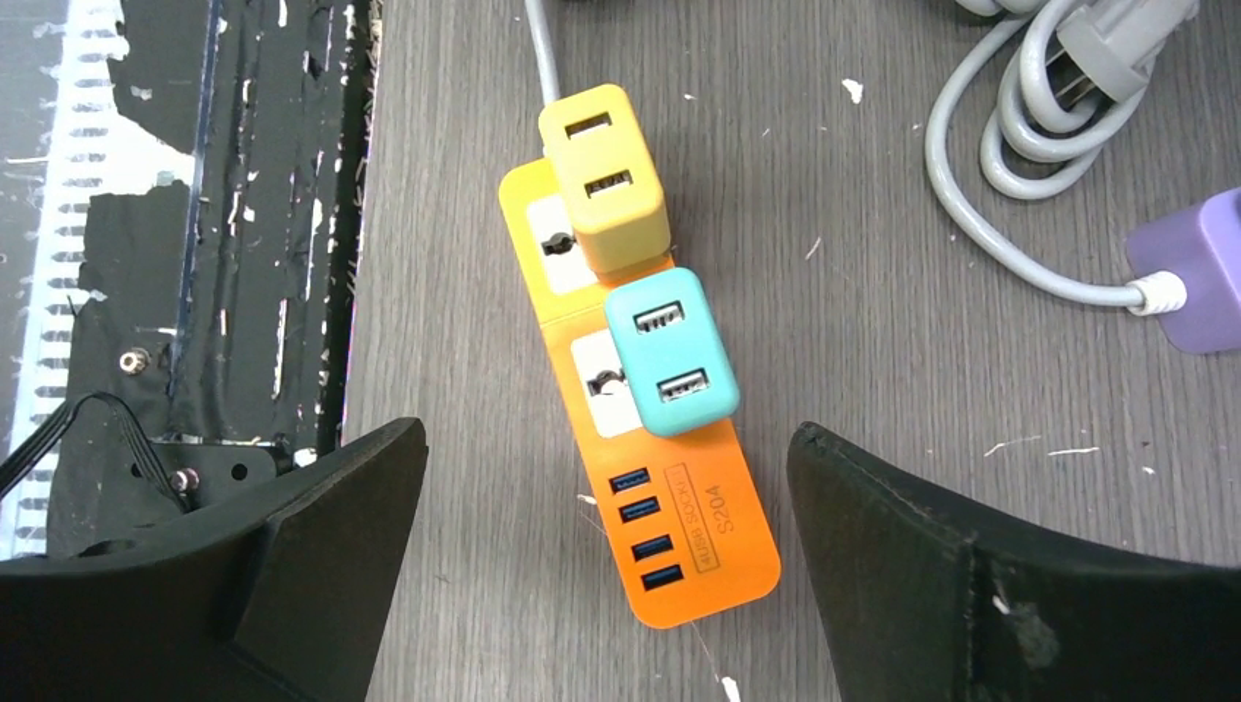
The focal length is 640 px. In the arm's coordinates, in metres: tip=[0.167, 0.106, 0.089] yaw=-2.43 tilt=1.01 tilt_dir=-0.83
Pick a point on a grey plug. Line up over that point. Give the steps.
Grey plug: pixel (1114, 32)
Going straight down, the gripper lands at: (610, 438)
Offset right in the picture ≈ 0.154 m
Offset up in the picture ≈ 0.122 m
Picture right, in the arm's axes = (cos(yaw), sin(yaw)) = (cos(-2.43), sin(-2.43)) = (-0.757, -0.653)
Picture up, in the arm's axes = (-sin(yaw), cos(yaw)) = (0.653, -0.757)
Move = offset right * picture right + offset up * picture up = 0.154 * (-0.757, -0.653) + 0.122 * (0.653, -0.757) = (-0.037, -0.193) m
Goal = tip + move = (0.167, 0.106) + (-0.037, -0.193) = (0.130, -0.087) m
Length of the move = sqrt((-0.037)^2 + (-0.193)^2) = 0.197 m
Lined up already (within 0.02 m)? 0.197 >= 0.02, so no
